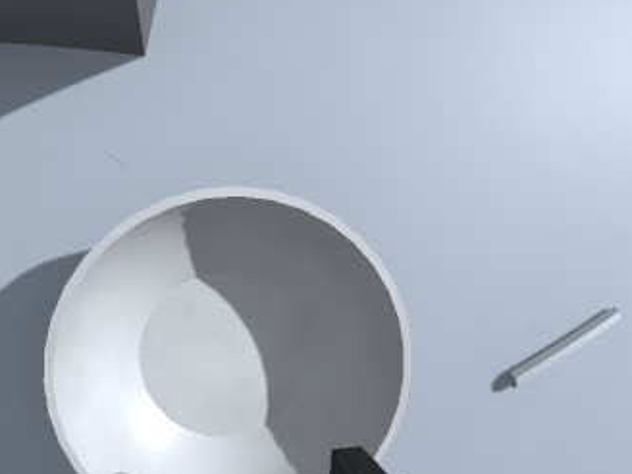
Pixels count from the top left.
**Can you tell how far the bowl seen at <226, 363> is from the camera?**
approx. 17.9 centimeters

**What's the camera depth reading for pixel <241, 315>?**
approx. 18.1 centimeters

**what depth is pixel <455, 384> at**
approx. 21.2 centimeters

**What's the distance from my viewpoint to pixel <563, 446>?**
approx. 23.4 centimeters

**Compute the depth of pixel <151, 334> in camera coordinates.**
approx. 17.1 centimeters

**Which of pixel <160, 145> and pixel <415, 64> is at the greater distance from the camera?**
pixel <415, 64>

